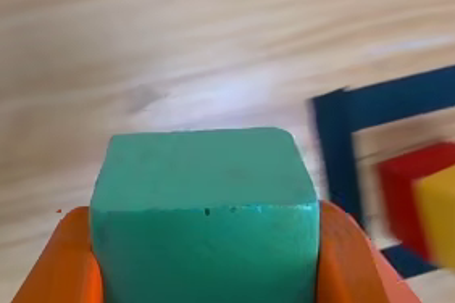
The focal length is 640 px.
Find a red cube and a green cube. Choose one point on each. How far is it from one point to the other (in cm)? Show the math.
Red cube: at (417, 163), depth ≈ 29.1 cm
Green cube: at (202, 215), depth ≈ 11.6 cm
Difference across the image ≈ 11.1 cm
Depth difference = 29.1 - 11.6 = 17.5 cm
Distance = √(difference across the image² + depth difference²) = √(11.1² + 17.5²) = 20.7 cm
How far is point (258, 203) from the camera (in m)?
0.12
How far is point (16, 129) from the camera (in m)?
0.28
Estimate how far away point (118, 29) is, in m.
0.28
